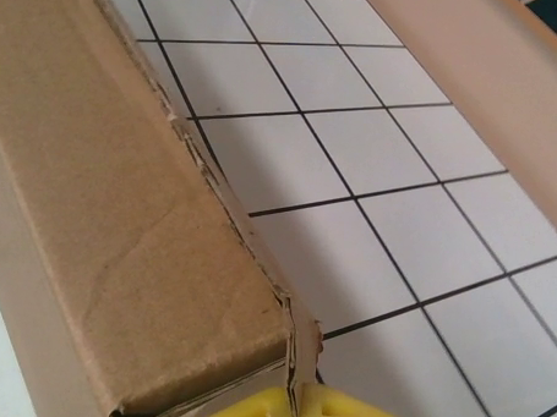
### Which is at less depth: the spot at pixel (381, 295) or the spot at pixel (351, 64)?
The spot at pixel (381, 295).

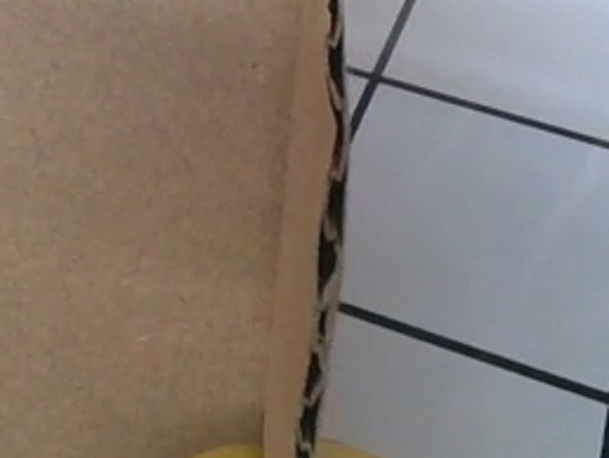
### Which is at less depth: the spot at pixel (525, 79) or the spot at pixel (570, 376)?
The spot at pixel (570, 376).

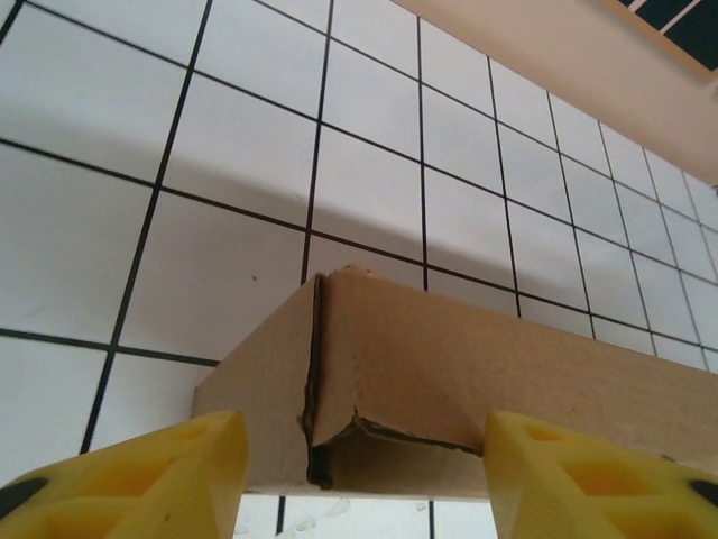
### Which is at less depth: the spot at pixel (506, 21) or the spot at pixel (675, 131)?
The spot at pixel (506, 21).

